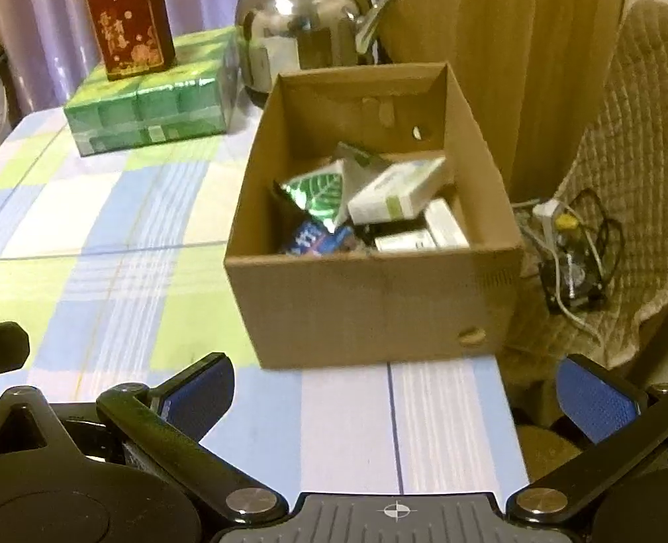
Prompt: Estimate the distance from the camera to the white-green carton at pixel (x=399, y=191). Report lengths in millimetres.
Response: 486 millimetres.

Prompt: Find the distance between the open cardboard box at pixel (x=371, y=297) and the camera. Report lengths in millimetres.
Response: That's 361 millimetres.

Prompt: From the camera's viewpoint, is the green leaf-print pouch at pixel (x=318, y=191) closer in than the steel kettle at pixel (x=308, y=15)?
Response: Yes

